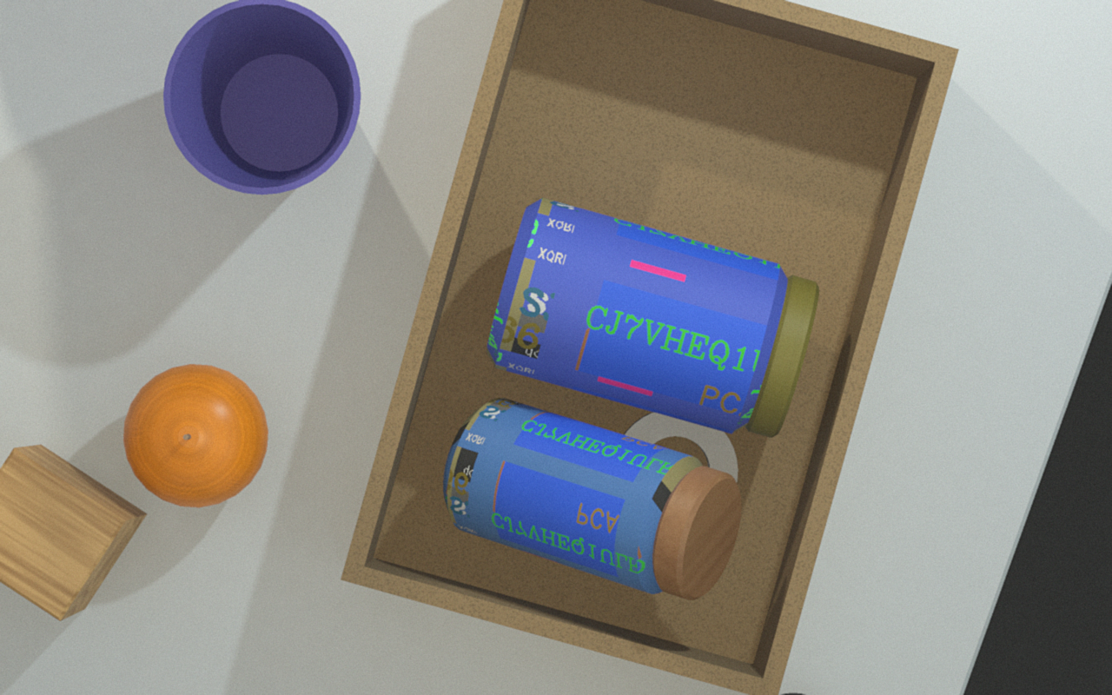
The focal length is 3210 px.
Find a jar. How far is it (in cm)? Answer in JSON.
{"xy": [592, 499], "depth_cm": 140.2}
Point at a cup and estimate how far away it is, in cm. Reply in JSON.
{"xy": [261, 95], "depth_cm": 149.1}
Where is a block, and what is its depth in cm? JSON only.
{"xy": [58, 530], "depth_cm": 141.4}
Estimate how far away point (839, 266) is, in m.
1.491
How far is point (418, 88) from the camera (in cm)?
149.5
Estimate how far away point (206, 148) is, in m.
1.438
